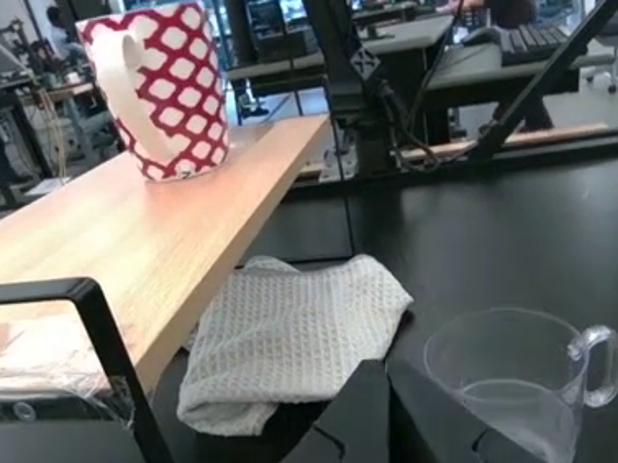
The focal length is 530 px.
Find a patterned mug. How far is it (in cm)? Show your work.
Location: (148, 45)
Opposite edges: (108, 105), (220, 77)
Apparent size = sqrt((220 - 108)^2 + (105 - 77)^2) = 115 px
Real size: about 7.5 cm
Depth = focal length * real size / apparent size = 530 * 7.5 / 115 = 34.6 cm
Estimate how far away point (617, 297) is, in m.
0.40
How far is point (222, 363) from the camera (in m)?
0.37
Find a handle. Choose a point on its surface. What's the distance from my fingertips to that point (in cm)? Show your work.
Where the fingertips would meet: pixel (386, 388), depth: about 11.0 cm
Handle: pixel (115, 45), depth: about 30.6 cm
Forward = object depth - fingertip depth = 30.6 - 11.0 = 19.6 cm
Right of the fingertips: about -13.9 cm
Down from the fingertips: about -16.5 cm
Distance = sqrt(forward^2 + right^2 + down^2) = sqrt(19.6^2 + (-13.9)^2 + (-16.5)^2) = 29.1 cm
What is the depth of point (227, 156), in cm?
40.9
